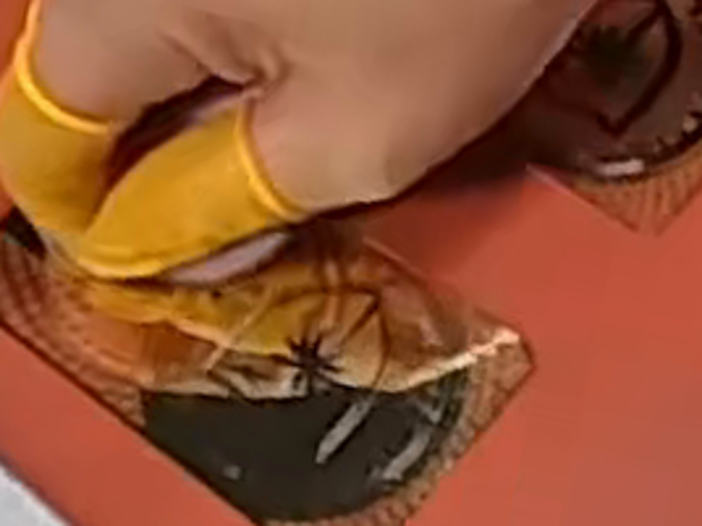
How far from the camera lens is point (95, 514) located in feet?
0.971

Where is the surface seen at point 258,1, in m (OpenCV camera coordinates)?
(-0.013, -0.036, 0.263)

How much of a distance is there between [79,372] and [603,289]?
84mm

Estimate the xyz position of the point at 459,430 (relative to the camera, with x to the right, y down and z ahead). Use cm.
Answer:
(1.7, 2.6, 29.5)

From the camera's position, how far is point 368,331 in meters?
0.305

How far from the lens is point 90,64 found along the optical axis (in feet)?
0.881

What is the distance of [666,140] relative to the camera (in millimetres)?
317

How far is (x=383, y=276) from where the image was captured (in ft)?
1.007

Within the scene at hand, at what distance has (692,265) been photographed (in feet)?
1.002

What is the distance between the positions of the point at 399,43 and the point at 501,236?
0.051m

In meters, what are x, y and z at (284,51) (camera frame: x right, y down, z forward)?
(-0.010, -0.030, 0.272)

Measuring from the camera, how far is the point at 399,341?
0.303m

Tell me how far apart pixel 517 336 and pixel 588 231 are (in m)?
0.022

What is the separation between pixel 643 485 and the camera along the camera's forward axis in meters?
0.291

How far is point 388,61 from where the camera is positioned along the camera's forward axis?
0.269m
